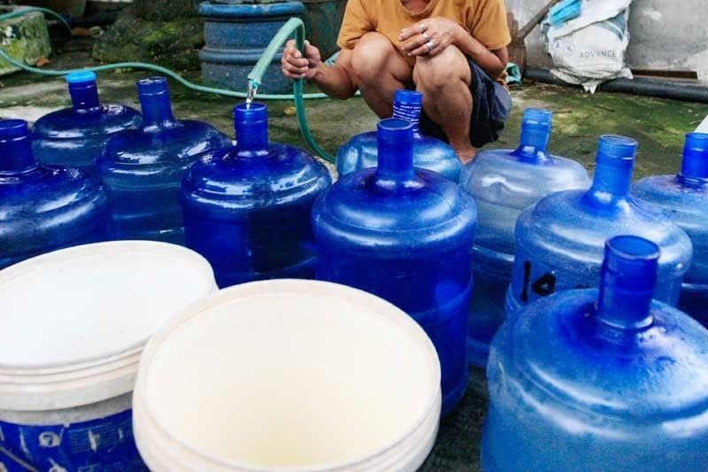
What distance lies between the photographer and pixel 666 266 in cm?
113

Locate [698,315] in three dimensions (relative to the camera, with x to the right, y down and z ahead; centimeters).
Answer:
(77, 18, 135)

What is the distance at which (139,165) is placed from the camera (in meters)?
1.65

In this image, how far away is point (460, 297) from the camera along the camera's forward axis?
4.34 ft

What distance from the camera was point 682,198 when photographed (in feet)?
4.22

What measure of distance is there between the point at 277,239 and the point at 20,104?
344 cm

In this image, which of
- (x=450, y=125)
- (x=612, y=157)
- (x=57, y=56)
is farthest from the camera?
(x=57, y=56)

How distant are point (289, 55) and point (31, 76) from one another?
410cm

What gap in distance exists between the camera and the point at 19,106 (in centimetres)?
402

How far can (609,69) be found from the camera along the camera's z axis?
426 centimetres

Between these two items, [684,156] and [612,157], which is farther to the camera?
[684,156]

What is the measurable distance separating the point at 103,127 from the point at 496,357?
143 centimetres

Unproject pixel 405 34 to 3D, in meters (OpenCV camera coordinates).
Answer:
(0.18, -0.69, 2.06)

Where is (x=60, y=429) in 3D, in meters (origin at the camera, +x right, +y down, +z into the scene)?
(-0.43, 0.28, 0.88)

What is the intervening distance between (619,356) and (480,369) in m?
0.75

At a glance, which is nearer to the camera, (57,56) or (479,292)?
(479,292)

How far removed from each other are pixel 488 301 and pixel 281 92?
3.16 meters

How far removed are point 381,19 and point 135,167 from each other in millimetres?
1215

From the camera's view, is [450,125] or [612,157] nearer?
[612,157]

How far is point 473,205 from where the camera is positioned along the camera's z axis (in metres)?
1.31

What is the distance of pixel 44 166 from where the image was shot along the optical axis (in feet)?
4.55

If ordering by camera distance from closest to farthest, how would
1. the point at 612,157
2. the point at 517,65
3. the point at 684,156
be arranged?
the point at 612,157 < the point at 684,156 < the point at 517,65

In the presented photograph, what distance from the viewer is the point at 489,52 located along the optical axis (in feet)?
7.59
